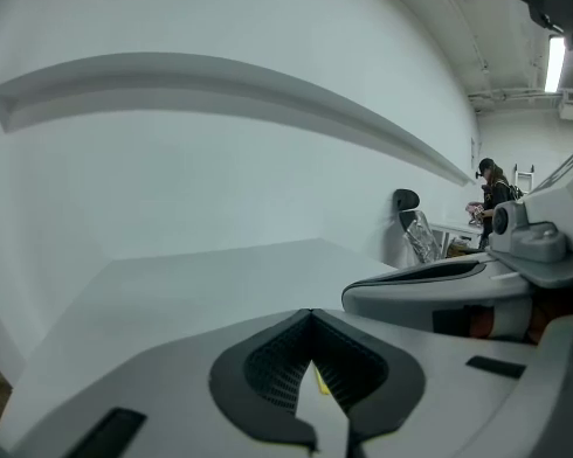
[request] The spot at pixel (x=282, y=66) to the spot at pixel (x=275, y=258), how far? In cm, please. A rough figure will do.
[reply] 78
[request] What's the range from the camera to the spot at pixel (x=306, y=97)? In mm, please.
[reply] 739
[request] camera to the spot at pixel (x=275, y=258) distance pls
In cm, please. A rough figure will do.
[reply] 69
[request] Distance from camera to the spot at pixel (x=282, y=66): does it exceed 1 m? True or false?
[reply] false
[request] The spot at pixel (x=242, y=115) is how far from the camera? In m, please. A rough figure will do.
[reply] 0.68
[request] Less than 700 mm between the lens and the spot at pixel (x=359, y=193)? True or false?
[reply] false
